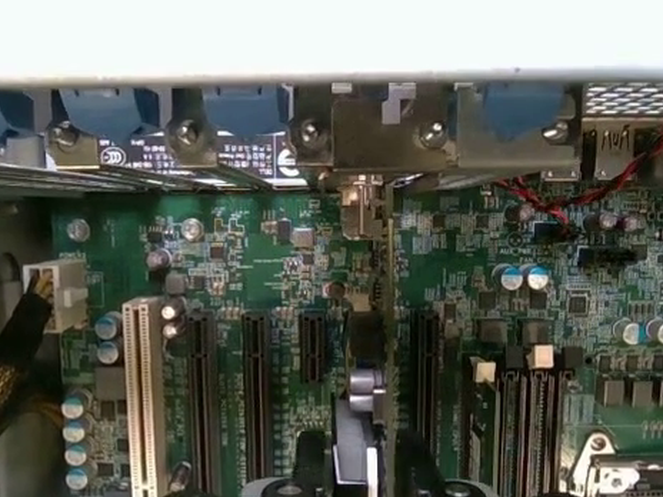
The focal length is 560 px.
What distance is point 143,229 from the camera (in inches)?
8.02

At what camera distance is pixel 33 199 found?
0.664 ft

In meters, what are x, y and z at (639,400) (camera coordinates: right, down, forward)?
(0.112, 0.055, 0.203)

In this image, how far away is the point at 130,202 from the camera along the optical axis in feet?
0.666

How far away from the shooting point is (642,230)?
20.6cm

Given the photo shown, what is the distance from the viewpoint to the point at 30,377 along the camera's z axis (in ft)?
0.610

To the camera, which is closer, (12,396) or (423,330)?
(12,396)

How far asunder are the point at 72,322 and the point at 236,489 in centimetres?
8.7

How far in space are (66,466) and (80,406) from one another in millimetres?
32

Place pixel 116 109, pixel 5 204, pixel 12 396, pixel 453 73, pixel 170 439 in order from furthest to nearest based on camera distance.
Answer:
pixel 170 439 → pixel 5 204 → pixel 12 396 → pixel 116 109 → pixel 453 73

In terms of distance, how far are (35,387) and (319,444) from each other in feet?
0.378

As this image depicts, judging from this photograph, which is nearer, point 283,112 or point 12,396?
point 283,112

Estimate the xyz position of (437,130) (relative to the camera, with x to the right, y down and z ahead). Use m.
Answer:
(0.017, -0.019, 0.094)

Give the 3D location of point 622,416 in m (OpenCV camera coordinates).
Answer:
(0.110, 0.064, 0.210)

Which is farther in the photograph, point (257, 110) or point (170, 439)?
point (170, 439)

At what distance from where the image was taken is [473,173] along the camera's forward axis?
0.106 metres

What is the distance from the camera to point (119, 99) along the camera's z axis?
80mm

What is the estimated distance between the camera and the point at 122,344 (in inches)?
8.00

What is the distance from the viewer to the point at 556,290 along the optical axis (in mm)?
207

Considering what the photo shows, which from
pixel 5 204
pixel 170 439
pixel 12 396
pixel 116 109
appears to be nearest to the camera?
pixel 116 109

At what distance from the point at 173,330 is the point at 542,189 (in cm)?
14.0

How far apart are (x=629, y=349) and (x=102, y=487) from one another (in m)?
0.205

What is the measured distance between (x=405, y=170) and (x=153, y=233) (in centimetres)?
13.1
